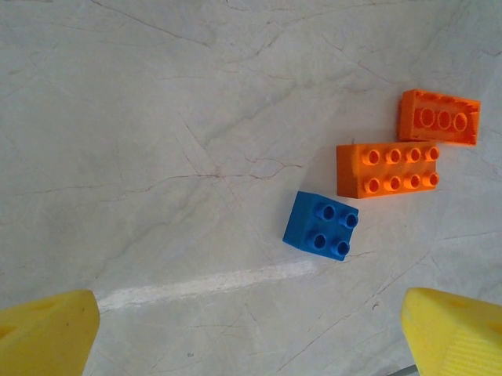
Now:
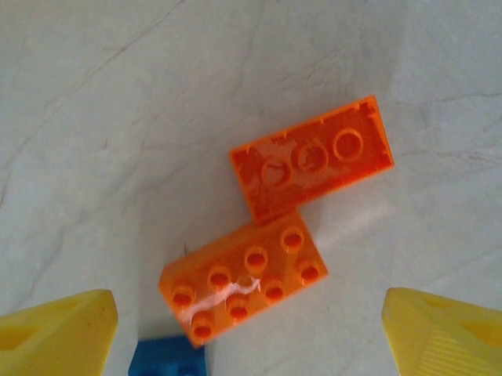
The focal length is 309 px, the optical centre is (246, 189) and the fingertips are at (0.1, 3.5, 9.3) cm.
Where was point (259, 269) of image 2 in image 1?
[416, 162]
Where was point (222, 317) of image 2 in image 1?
[386, 184]
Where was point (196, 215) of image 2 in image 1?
[368, 123]
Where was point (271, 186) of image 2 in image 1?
[423, 123]
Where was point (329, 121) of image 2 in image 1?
[458, 104]
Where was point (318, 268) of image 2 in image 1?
[439, 178]
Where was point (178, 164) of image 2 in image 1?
[371, 86]
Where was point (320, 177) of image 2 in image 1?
[443, 132]
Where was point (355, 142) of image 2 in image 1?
[463, 123]
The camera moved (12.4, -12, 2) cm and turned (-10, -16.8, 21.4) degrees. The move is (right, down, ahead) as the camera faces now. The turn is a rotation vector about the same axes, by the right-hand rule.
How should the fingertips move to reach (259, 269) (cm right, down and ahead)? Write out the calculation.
Match in image 1: (416, 162)
Lens distortion: small
Corrected for the turn = (416, 162) rotated by (10, 16.8, -21.4) degrees = (532, -7)
Disparity in y = -7 - 269 = -276 px
Pixels from centre = -7 - 189 = -196 px
Depth = (focal length · move down - pixels from centre · move ahead) / disparity = (309 · (-12) - (-196) · 2) / (-276) = (-3708 - (-392)) / (-276) = -3316 / (-276) = 12.0 cm
Right of the camera = (x - centre x) · depth / focal length = (259 - 246) · 12.0 / 309 = 0.5 cm
Down from the camera = (y - centre y) · depth / focal length = (269 - 189) · 12.0 / 309 = 3.1 cm
From the fingertips = (right, down, depth) - fingertips = (0.5, 3.1, 12.0) - (0.1, 3.5, 9.3) = (0.4, -0.4, 2.7) cm
Between the fingers? no
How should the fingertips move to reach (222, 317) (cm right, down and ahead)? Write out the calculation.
Match in image 1: (386, 184)
Lens distortion: small
Corrected for the turn = (386, 184) rotated by (10, 16.8, -21.4) degrees = (496, 40)
Disparity in y = 40 - 317 = -277 px
Pixels from centre = 40 - 189 = -149 px
Depth = (focal length · move down - pixels from centre · move ahead) / disparity = (309 · (-12) - (-149) · 2) / (-277) = (-3708 - (-298)) / (-277) = -3410 / (-277) = 12.3 cm
Right of the camera = (x - centre x) · depth / focal length = (222 - 246) · 12.3 / 309 = -1.0 cm
Down from the camera = (y - centre y) · depth / focal length = (317 - 189) · 12.3 / 309 = 5.1 cm
From the fingertips = (right, down, depth) - fingertips = (-1.0, 5.1, 12.3) - (0.1, 3.5, 9.3) = (-1.1, 1.6, 3.0) cm
Between the fingers? no
